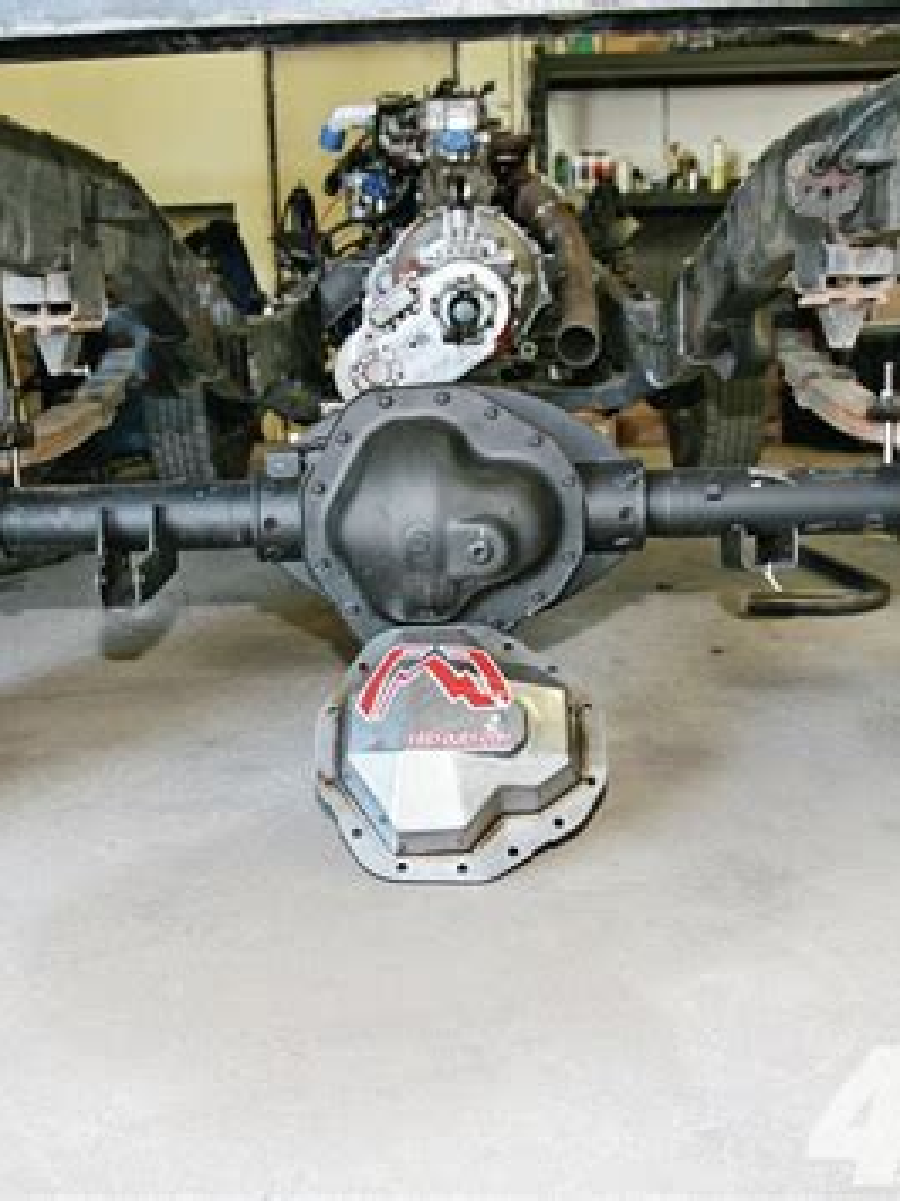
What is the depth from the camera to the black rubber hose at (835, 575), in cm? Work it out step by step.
Edges: (735, 602), (892, 597)
Physical size parallel to the image plane ≈ 29.4 cm
Apparent size = √((892 - 735)² + (602 - 597)²) = 157 px
Focal length ≈ 1400 px
Depth = focal length · physical size / apparent size = 1400 · 29.4 / 157 = 262.2 cm
